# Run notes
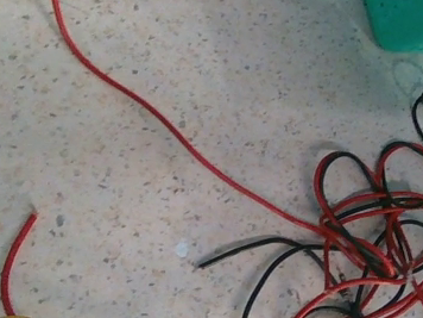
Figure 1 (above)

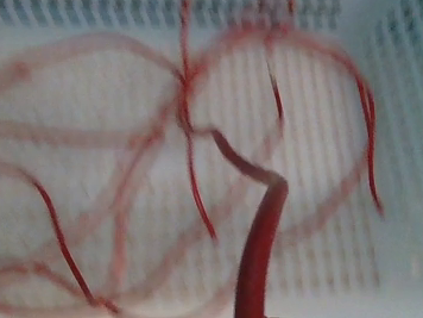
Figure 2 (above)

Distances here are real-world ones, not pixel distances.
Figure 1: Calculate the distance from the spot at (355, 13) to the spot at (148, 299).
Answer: 26 centimeters
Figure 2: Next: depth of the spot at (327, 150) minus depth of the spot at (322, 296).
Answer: Roughly 4 centimeters farther from the camera.
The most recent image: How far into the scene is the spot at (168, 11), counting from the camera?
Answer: 31 centimeters, roughly.
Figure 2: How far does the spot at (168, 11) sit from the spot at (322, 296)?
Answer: Around 20 centimeters.
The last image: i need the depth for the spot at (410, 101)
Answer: Maybe 26 centimeters.
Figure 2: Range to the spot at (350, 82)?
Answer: Roughly 31 centimeters from the viewpoint.
